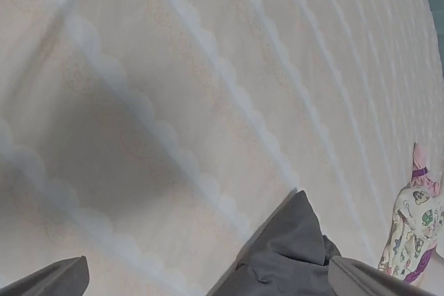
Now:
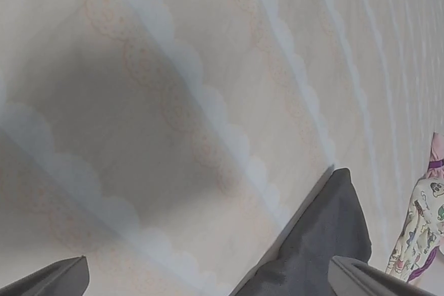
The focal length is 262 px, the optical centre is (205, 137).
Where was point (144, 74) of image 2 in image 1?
[136, 148]
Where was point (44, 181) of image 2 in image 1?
[74, 225]
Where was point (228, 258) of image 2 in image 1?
[210, 272]
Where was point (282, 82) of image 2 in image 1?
[243, 135]
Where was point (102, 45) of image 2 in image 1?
[106, 133]
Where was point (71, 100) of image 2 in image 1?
[88, 171]
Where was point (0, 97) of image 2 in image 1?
[42, 174]
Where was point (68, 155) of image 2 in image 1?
[89, 207]
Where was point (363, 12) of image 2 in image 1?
[320, 57]
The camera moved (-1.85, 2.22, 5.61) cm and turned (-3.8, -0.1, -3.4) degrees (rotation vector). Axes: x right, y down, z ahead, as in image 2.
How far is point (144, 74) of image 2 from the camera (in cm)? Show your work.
Match in image 1: (136, 148)
Lens distortion: small
Without the rotation = (136, 148) rotated by (3.8, 0.1, 3.4) degrees = (136, 127)
Disparity in y = 127 - 74 = 53 px
Pixels from centre = 127 - 137 = -10 px
Depth = (focal length * move down - pixels from centre * move ahead) / disparity = (262 * 2.22 - (-10) * 5.61) / 53 = (581.64 - (-56.1)) / 53 = 637.74 / 53 = 12.0 cm
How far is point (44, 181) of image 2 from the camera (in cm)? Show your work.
Match in image 1: (74, 225)
Lens distortion: too large to triangulate
Depth by eye: about 10.0 cm
